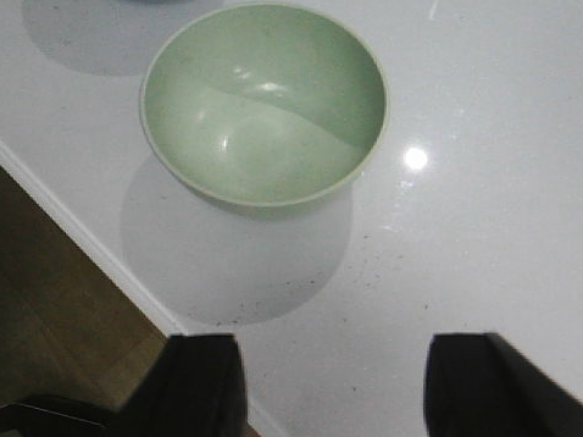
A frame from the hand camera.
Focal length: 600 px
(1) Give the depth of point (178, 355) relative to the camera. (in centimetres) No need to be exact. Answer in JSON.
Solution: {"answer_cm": 10}
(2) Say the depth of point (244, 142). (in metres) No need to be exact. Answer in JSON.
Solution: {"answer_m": 0.36}
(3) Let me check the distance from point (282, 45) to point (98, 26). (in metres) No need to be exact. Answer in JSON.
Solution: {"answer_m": 0.14}
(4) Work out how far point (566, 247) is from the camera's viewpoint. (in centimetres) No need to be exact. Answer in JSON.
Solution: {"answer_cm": 35}
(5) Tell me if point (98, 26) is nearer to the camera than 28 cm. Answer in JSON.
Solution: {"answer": false}
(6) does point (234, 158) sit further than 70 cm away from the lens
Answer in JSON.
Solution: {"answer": false}
